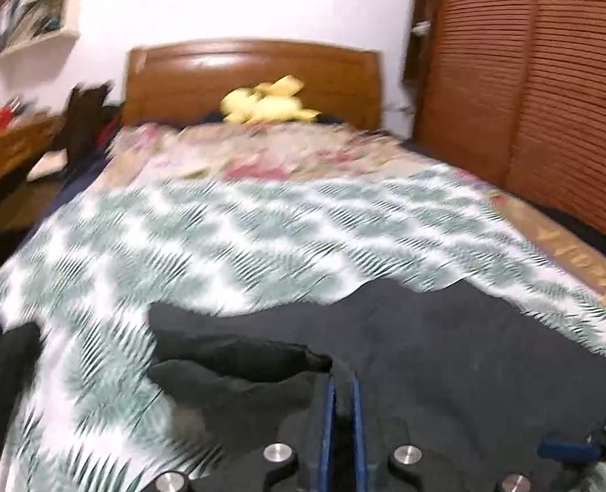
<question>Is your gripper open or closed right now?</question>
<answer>Closed or nearly closed</answer>
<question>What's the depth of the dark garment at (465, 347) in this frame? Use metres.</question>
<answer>0.357 m</answer>
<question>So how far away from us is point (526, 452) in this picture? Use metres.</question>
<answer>0.224 m</answer>
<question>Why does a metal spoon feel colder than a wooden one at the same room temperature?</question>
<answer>Metal conducts heat away from your hand faster than wood does.</answer>
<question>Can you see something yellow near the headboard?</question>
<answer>Yes, there is</answer>
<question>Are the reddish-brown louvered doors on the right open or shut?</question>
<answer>They look shut</answer>
